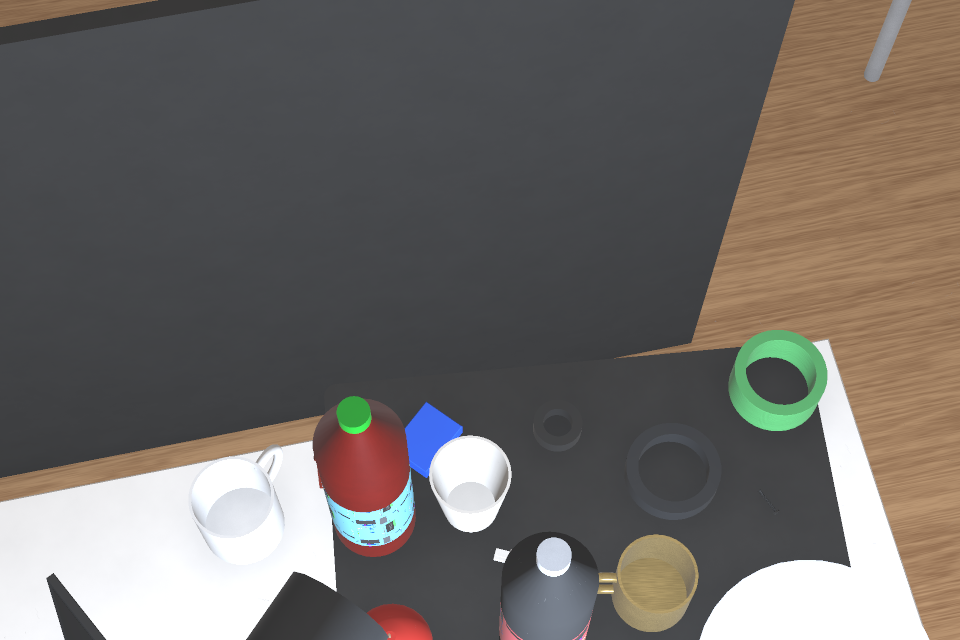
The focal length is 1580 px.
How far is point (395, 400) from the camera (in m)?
1.748
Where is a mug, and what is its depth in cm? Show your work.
Location: (652, 583)
Edge pixels: (620, 616), (687, 548)
Size in the image = sqrt((687 - 620)^2 + (616 - 548)^2) = 95 px
Physical size ≈ 9.9 cm
Distance = focal length * physical size / size in the image = 1580 * 9.9 / 95 = 164.7 cm
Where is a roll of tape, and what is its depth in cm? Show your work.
Location: (794, 355)
Edge pixels: (754, 425), (799, 335)
Size in the image = sqrt((799 - 754)^2 + (425 - 335)^2) = 101 px
Physical size ≈ 11.0 cm
Distance = focal length * physical size / size in the image = 1580 * 11.0 / 101 = 172.1 cm
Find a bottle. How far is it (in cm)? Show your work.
Location: (547, 589)
Edge pixels: (501, 586), (598, 586)
Size in the image = 598 - 501 = 97 px
Physical size ≈ 8.7 cm
Distance = focal length * physical size / size in the image = 1580 * 8.7 / 97 = 141.7 cm
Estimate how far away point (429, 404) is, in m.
1.724
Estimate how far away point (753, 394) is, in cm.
169.9
